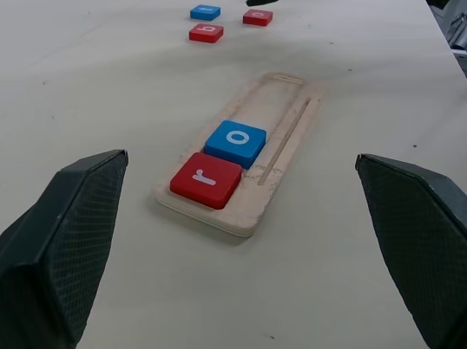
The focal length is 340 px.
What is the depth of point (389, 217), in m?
0.085
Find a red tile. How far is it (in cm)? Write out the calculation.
Position in the image: (207, 179)
Opposite edges: (181, 169), (233, 189)
Span in pixels = √((233 - 181)² + (189 - 169)²) = 56 px
Real span ≈ 3.4 cm
Distance from the camera = focal length × real span / span in pixels = 340 × 3.4 / 56 = 20.6 cm
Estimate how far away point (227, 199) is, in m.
0.190
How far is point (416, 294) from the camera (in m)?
0.073
